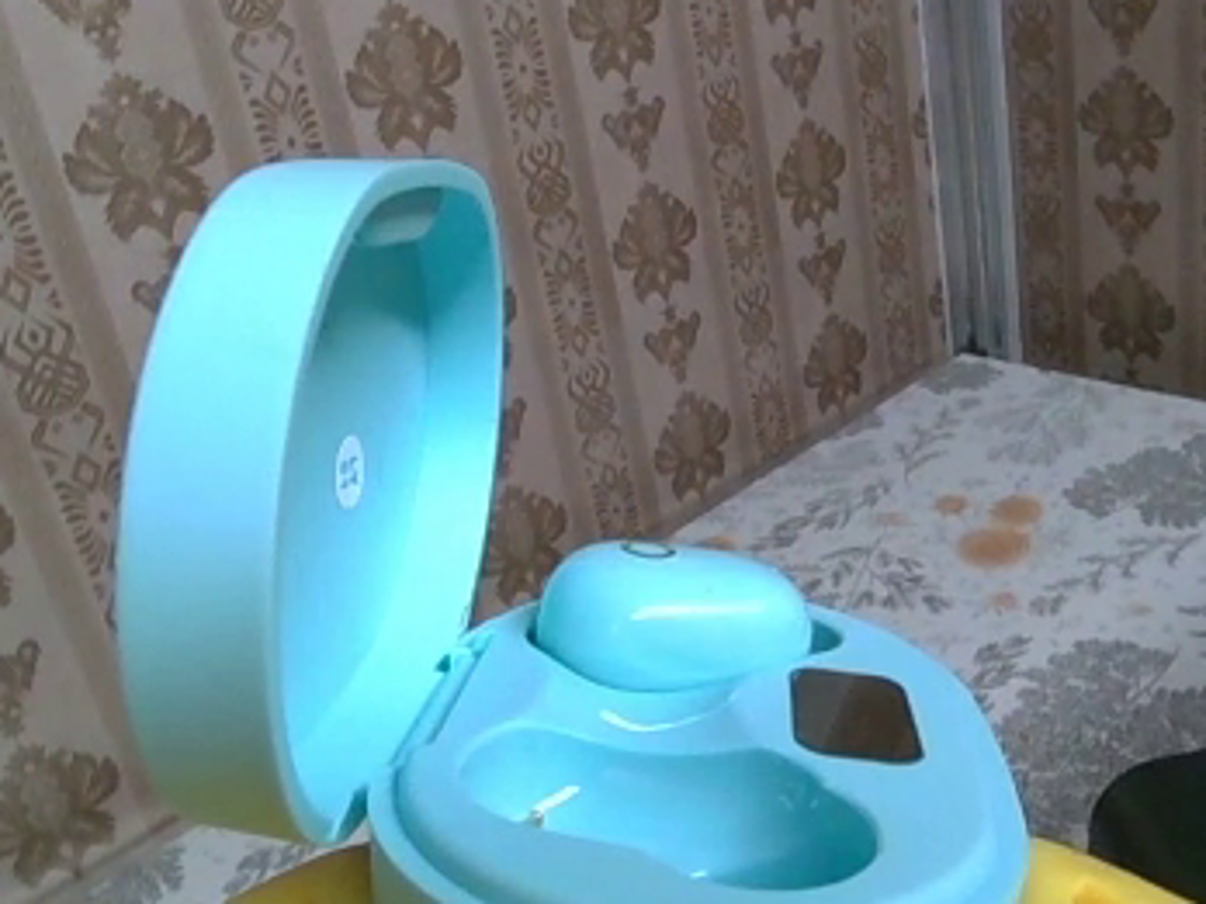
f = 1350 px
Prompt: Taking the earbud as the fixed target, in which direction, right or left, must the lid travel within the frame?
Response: right

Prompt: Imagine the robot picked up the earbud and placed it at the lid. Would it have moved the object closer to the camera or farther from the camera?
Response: closer

